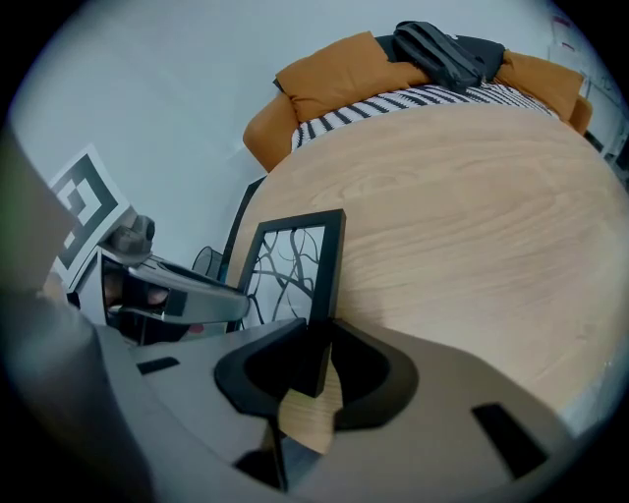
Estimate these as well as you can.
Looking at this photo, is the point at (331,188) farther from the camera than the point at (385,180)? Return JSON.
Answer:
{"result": true}
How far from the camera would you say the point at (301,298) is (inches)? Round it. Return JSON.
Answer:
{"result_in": 5}
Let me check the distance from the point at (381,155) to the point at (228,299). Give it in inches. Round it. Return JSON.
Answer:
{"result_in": 10}
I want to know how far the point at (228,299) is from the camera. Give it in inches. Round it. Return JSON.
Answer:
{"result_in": 4}
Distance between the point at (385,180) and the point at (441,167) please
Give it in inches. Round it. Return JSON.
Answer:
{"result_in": 3}
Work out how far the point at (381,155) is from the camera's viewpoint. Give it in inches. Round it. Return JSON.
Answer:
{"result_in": 7}
